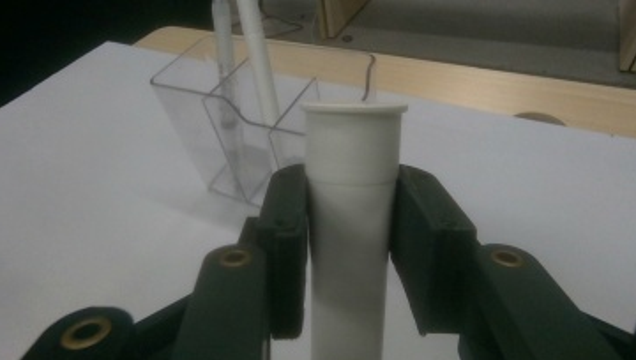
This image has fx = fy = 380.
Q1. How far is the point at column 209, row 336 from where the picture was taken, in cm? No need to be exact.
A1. 5 centimetres

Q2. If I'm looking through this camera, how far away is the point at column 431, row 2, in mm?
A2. 1942 millimetres

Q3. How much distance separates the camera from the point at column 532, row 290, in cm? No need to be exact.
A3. 6 centimetres

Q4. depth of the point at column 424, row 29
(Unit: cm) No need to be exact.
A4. 177 centimetres

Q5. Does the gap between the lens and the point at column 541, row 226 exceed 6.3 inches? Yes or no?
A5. yes

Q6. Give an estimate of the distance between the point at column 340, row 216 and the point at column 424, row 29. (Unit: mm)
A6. 1894 millimetres

